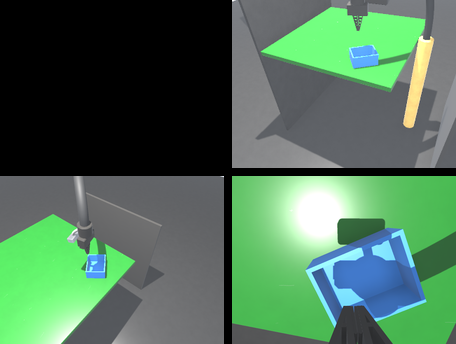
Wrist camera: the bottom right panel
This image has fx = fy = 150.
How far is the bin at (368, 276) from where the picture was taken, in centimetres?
That's 27.7 cm.

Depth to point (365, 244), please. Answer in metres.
Maybe 0.204 m.

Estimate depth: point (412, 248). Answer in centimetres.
Around 27.2 cm.

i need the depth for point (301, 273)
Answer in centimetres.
Approximately 27.5 cm.

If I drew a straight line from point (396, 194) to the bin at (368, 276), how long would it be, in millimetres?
Roughly 145 mm.

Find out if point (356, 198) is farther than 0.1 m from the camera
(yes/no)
yes

